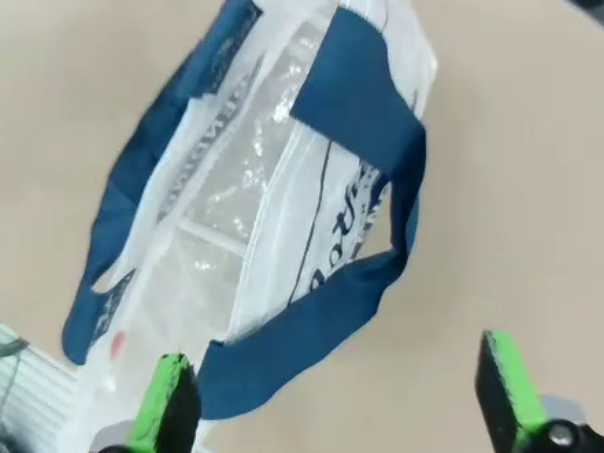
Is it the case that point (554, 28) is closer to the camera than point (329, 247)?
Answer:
No
